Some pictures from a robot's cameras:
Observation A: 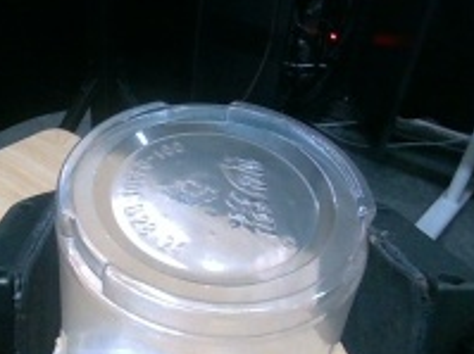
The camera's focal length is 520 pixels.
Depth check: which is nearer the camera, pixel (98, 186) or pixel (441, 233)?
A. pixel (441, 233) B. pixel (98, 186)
B
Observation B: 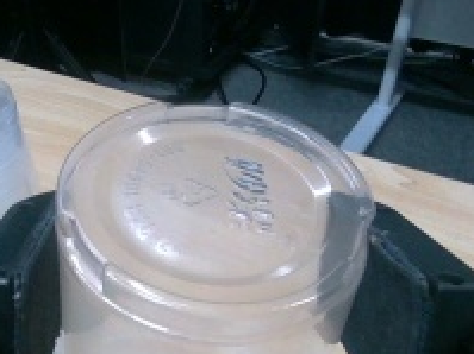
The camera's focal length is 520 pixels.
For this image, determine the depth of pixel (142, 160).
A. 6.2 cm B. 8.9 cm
B
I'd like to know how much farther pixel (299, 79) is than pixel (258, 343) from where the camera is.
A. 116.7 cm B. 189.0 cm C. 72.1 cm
B
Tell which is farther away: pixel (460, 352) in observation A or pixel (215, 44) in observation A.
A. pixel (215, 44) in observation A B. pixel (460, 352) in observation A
A
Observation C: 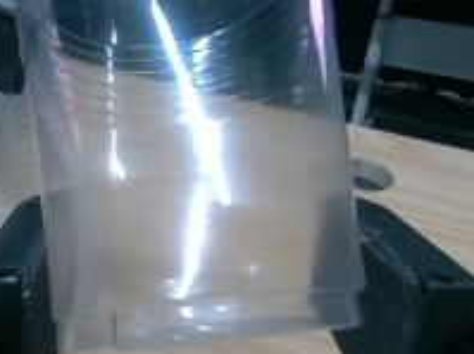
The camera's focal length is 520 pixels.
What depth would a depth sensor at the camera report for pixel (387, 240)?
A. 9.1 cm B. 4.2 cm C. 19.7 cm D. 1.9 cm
A
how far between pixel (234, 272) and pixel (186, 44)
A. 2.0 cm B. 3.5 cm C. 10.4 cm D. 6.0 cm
B
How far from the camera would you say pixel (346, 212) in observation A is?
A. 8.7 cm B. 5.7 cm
A
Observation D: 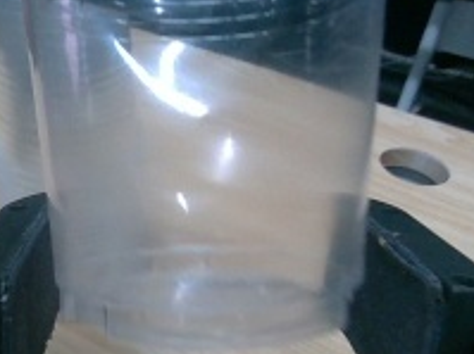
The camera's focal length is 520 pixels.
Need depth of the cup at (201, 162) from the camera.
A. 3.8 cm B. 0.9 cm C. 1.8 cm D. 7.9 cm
D
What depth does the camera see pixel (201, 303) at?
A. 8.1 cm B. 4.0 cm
A
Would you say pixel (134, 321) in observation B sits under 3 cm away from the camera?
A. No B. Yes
A
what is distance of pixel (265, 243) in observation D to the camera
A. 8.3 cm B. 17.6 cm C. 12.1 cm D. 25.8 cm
A
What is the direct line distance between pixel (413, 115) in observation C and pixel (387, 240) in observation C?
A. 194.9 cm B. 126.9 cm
A
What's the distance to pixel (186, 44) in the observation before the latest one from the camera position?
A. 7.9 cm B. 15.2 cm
A
